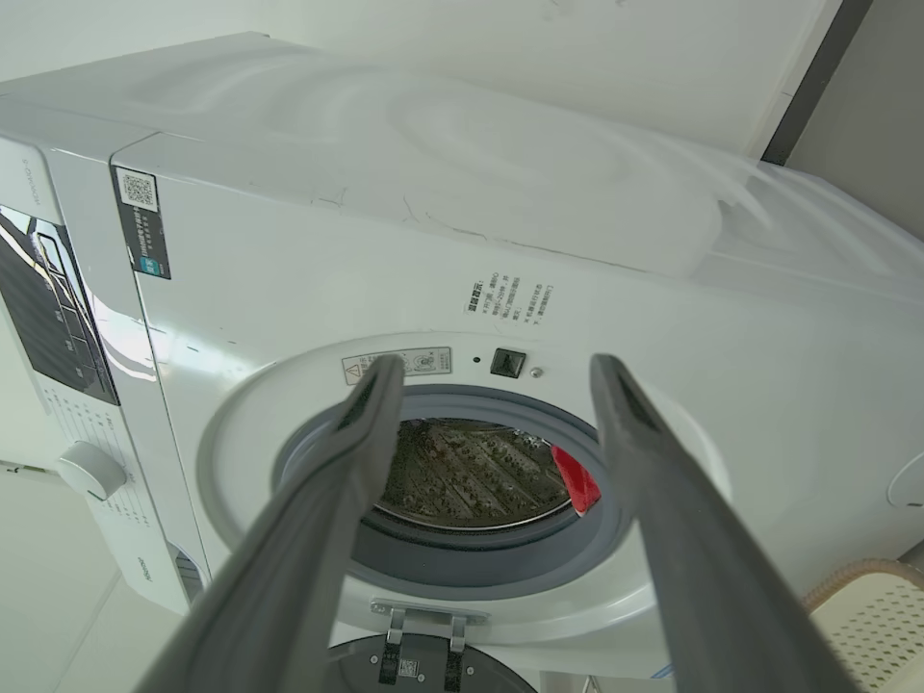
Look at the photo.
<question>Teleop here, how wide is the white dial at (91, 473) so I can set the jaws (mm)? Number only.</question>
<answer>53</answer>
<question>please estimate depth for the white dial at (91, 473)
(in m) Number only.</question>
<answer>0.398</answer>
